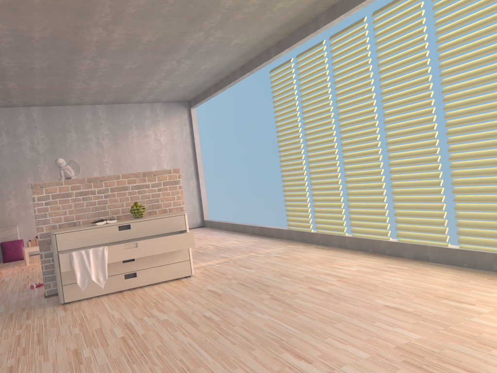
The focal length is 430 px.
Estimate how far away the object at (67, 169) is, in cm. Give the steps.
Edge pixels: (56, 165), (80, 165)
True size ≈ 23.2 cm
Size in pixels = 80 - 56 = 24 px
Distance = focal length × true size / size in pixels = 430 × 23.2 / 24 = 415.7 cm
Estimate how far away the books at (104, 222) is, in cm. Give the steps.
Edge pixels: (91, 223), (116, 219)
True size ≈ 23.7 cm
Size in pixels = √((116 - 91)² + (223 - 219)²) = 25 px
Distance = focal length × true size / size in pixels = 430 × 23.7 / 25 = 407.6 cm
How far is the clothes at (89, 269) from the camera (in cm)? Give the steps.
Edge pixels: (82, 250), (82, 292)
True size ≈ 34.6 cm
Size in pixels = 292 - 250 = 42 px
Distance = focal length × true size / size in pixels = 430 × 34.6 / 42 = 354.2 cm
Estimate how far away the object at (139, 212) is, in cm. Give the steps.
Edge pixels: (129, 211), (145, 211)
True size ≈ 15.4 cm
Size in pixels = 145 - 129 = 16 px
Distance = focal length × true size / size in pixels = 430 × 15.4 / 16 = 413.9 cm
